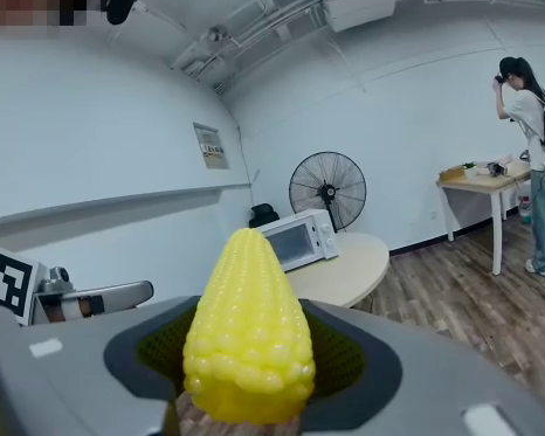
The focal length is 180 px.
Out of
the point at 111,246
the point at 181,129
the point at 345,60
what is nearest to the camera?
the point at 111,246

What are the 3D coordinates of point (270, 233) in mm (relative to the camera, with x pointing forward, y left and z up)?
(892, 8, -77)

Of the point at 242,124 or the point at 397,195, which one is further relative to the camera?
the point at 242,124

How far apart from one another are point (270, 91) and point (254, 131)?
1.979ft

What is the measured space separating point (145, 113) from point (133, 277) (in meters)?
1.29

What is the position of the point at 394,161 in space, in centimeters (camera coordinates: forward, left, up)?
(185.3, -146.1, 65.2)

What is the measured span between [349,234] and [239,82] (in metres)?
2.55

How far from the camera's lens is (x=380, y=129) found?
1820 millimetres

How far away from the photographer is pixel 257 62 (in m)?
1.92

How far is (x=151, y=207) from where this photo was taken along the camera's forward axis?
1.18m

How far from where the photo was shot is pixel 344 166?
64.83 inches

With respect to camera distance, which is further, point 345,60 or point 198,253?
point 345,60

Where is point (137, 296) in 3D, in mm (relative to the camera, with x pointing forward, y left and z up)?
(169, 163, -98)

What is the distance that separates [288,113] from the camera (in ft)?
6.98

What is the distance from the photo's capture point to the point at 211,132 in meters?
1.93

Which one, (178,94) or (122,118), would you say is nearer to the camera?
(122,118)

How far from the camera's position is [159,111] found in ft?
4.06

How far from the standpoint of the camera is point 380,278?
0.59 meters

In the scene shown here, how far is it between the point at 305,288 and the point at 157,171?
4.179 feet

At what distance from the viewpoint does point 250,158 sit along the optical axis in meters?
2.44

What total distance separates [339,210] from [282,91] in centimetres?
173.3

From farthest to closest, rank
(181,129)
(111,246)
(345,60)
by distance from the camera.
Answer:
1. (345,60)
2. (181,129)
3. (111,246)

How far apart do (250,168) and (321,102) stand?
129.8 centimetres
